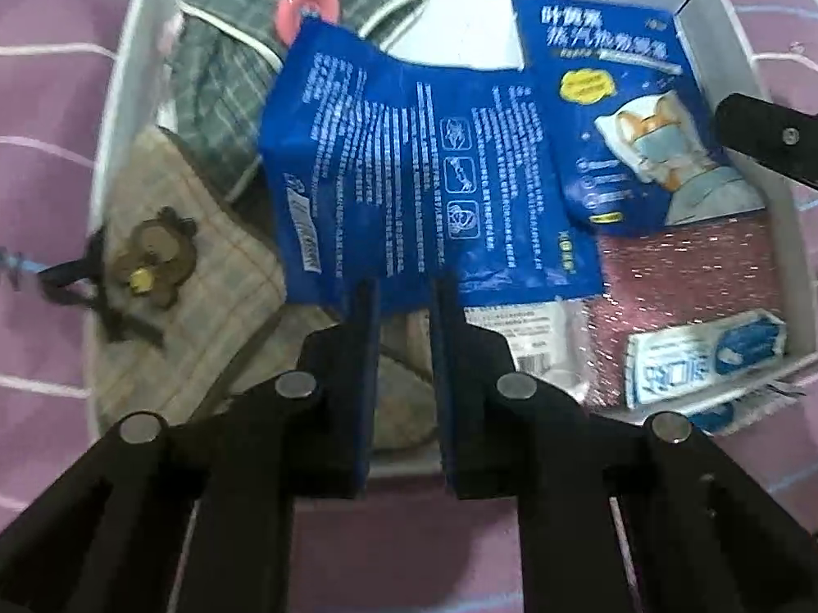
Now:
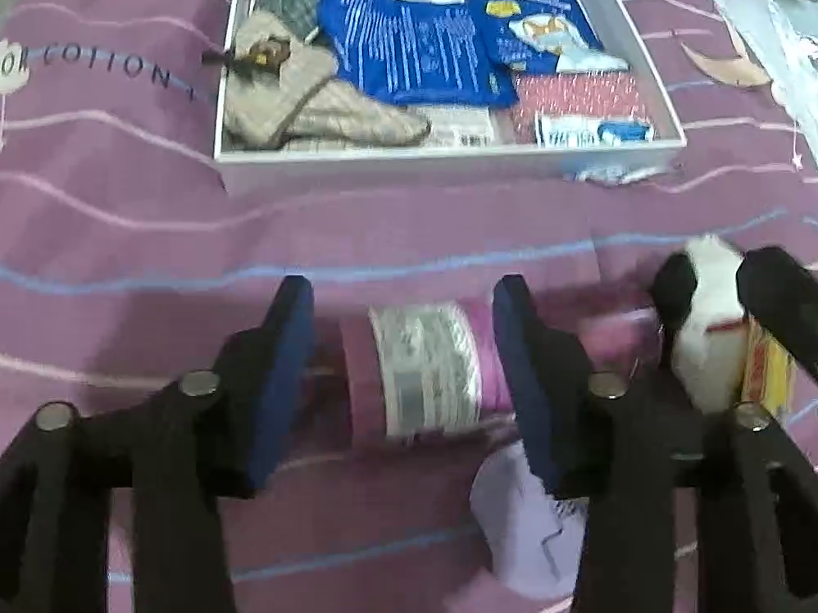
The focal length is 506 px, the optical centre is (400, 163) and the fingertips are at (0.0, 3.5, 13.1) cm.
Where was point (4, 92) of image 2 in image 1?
out of view
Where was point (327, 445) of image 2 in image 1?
out of view
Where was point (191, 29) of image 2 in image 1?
[58, 153]
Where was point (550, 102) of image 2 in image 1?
[652, 294]
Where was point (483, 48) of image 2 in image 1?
[554, 176]
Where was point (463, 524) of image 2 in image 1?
out of view
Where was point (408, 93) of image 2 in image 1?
[421, 288]
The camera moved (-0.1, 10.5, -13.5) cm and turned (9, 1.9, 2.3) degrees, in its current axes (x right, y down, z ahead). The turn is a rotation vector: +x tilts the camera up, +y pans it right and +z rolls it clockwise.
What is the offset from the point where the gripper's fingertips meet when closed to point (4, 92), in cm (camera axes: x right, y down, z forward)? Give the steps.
In image 1: out of view, so can't triangulate
Estimated depth ≈ 21.1 cm
Right of the camera ≈ -21.6 cm
Down from the camera ≈ -3.9 cm
From the fingertips = (right, down, depth) − fingertips = (-21.6, -3.9, 21.1) − (0.0, 3.5, 13.1) = (-21.6, -7.4, 8.0) cm
Would closing now pinch that exact spot? no
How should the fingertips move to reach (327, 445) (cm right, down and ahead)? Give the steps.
In image 1: out of view, so can't triangulate
Estimated depth ≈ 17.1 cm
Right of the camera ≈ -2.8 cm
Down from the camera ≈ 10.8 cm
From the fingertips = (right, down, depth) − fingertips = (-2.8, 10.8, 17.1) − (0.0, 3.5, 13.1) = (-2.8, 7.3, 4.0) cm
Would closing now pinch that exact spot? no
